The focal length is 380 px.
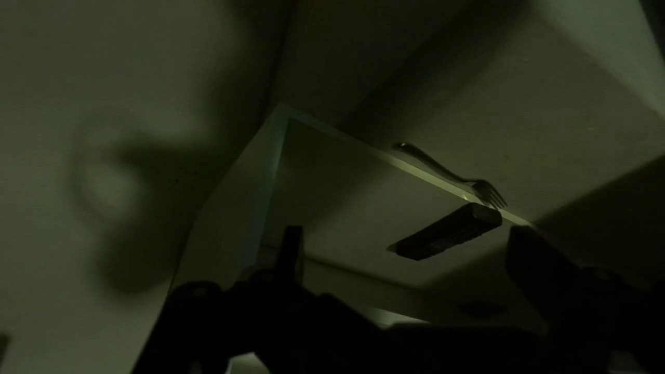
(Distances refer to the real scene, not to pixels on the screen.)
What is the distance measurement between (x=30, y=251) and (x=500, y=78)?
673 mm

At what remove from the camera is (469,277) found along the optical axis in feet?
2.48

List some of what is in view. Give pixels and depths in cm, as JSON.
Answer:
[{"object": "fork", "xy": [452, 173], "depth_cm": 47.0}, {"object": "pale shelf", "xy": [337, 192], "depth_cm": 52.1}]

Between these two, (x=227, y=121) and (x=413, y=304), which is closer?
(x=227, y=121)

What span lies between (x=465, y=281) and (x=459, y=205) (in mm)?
323

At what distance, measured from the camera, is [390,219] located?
1.887ft

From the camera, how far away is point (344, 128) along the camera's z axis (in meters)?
0.44

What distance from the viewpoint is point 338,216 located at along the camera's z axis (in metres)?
0.59

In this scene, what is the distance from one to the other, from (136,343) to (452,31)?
0.64 meters

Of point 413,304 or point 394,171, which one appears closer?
point 394,171

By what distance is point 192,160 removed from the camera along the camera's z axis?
0.71 m

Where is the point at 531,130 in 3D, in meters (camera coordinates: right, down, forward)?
(0.200, -0.060, 0.390)

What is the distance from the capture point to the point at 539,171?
1.463 feet

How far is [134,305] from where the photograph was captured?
62.7 cm

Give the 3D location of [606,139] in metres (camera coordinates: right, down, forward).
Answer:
(0.276, -0.051, 0.389)

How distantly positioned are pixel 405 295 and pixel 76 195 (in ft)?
2.20

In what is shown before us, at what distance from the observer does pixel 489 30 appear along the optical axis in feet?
1.03
